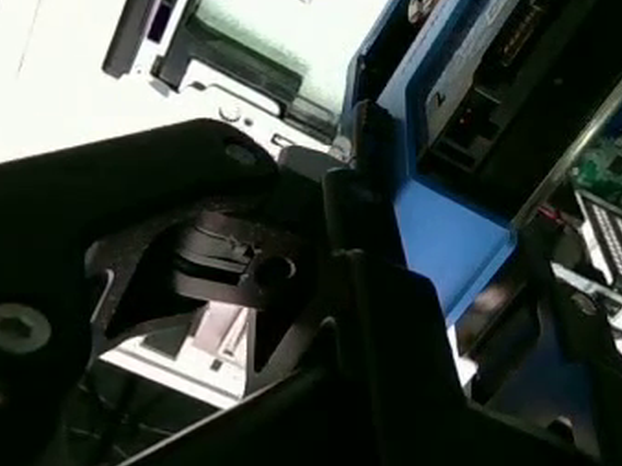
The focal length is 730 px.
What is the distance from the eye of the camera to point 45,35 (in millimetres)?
501

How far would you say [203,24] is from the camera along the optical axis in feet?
1.037

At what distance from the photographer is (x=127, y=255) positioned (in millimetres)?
94

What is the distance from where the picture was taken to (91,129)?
53.4 cm

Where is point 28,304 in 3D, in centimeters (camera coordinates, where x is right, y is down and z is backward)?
(-2.7, 0.7, -7.4)

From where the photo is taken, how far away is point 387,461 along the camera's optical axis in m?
0.070

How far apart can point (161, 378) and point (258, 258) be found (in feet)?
1.875

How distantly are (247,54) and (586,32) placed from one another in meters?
0.219

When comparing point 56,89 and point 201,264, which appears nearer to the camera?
point 201,264

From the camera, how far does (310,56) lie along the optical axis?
0.318m

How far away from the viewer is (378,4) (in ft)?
0.994

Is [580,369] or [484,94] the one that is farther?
[484,94]

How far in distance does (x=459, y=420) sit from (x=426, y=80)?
0.092 metres

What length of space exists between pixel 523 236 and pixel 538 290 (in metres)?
0.014

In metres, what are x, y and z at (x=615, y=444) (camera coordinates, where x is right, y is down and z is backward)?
(0.037, 0.026, -0.086)

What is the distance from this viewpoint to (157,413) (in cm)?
176.8

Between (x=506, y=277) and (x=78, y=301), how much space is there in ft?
0.267

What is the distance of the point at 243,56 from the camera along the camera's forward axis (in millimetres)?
320

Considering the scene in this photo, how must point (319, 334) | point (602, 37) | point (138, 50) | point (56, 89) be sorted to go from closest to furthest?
point (319, 334) → point (602, 37) → point (138, 50) → point (56, 89)

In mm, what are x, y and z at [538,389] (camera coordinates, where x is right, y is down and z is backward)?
(35, 24, -110)

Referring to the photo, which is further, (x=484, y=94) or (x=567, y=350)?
(x=484, y=94)

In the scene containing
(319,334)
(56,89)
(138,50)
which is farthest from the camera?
(56,89)

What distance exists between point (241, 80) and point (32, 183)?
235 mm
